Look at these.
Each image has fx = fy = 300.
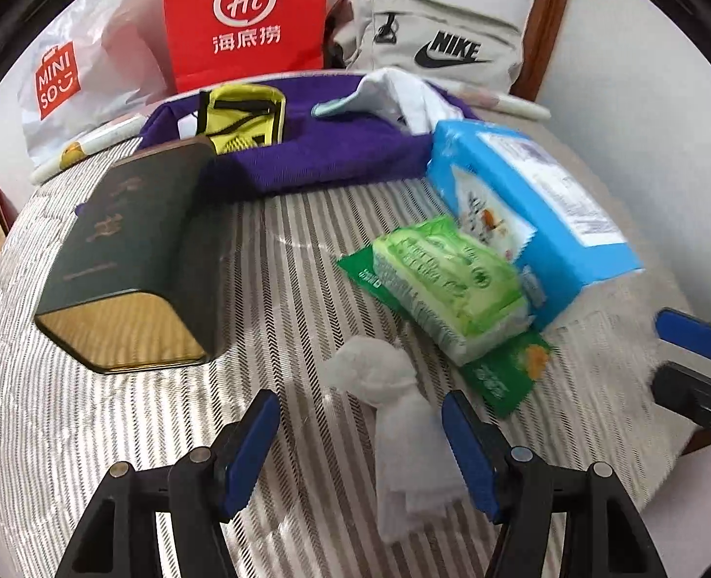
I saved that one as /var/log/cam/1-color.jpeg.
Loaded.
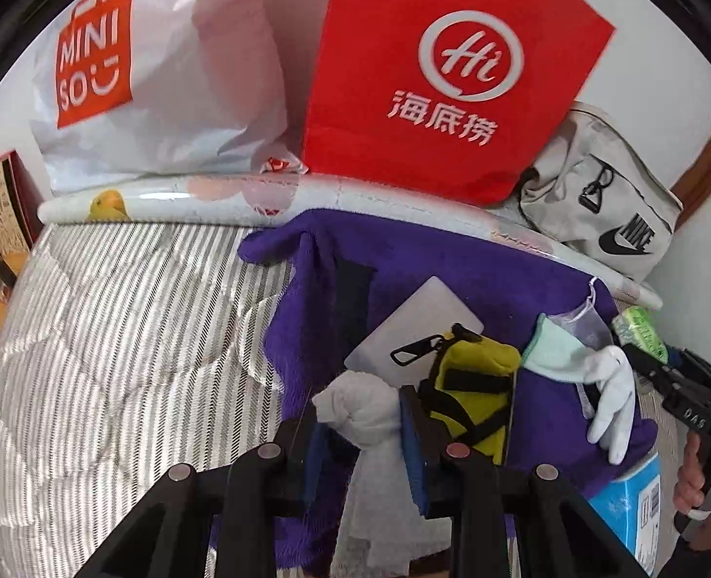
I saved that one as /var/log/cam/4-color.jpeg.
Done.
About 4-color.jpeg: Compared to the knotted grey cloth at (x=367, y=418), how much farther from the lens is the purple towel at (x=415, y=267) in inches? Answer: About 4.6 inches
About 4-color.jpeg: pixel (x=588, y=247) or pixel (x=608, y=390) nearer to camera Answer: Pixel (x=608, y=390)
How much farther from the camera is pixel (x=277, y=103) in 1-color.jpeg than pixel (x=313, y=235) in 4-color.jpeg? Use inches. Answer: 1.8 inches
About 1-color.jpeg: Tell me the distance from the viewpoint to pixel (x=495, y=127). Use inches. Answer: About 7.6 inches
